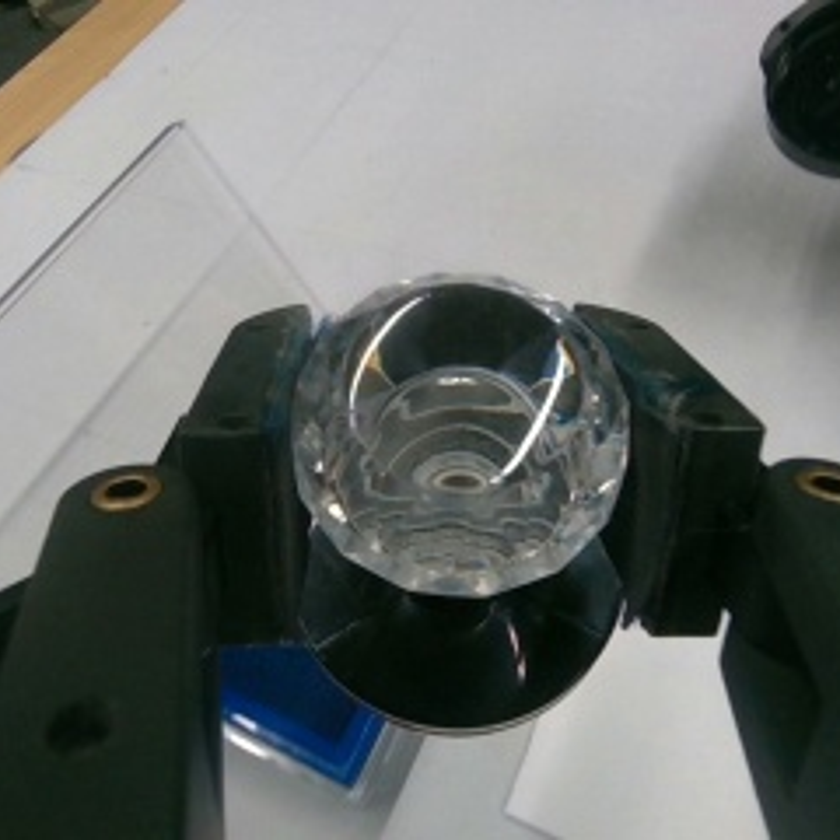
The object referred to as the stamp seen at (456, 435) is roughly 6.2 cm long.
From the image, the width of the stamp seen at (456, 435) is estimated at 3.7 cm.
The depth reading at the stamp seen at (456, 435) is 9.7 cm.
